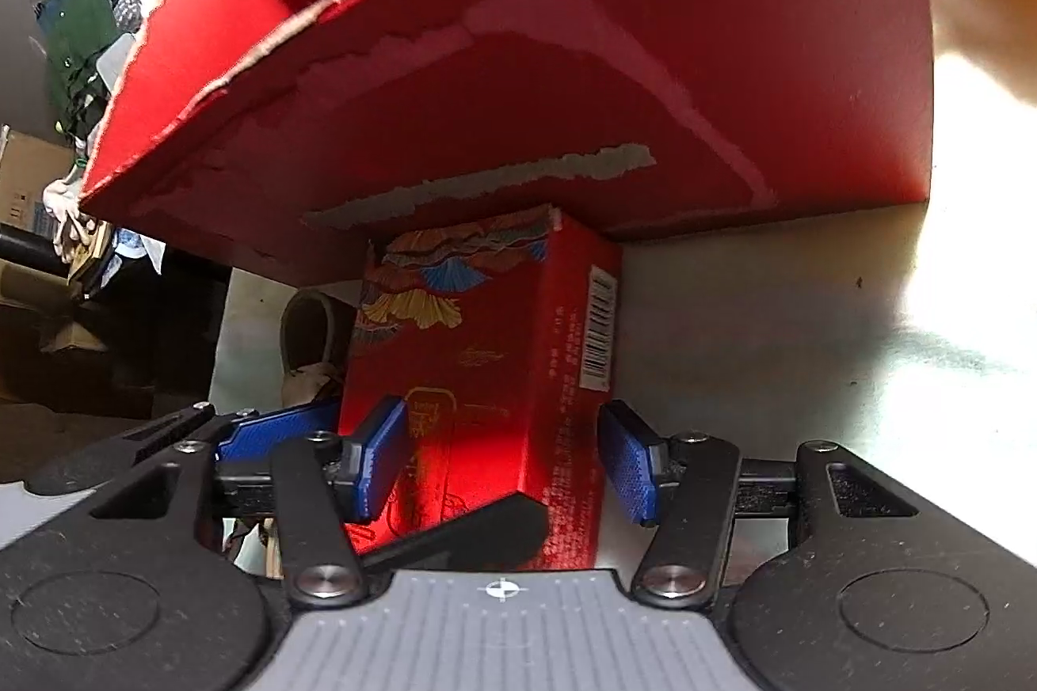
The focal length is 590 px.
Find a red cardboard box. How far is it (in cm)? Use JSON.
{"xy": [488, 320], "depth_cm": 16.3}
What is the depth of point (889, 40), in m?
0.083
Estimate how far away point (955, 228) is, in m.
0.129
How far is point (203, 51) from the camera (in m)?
0.265
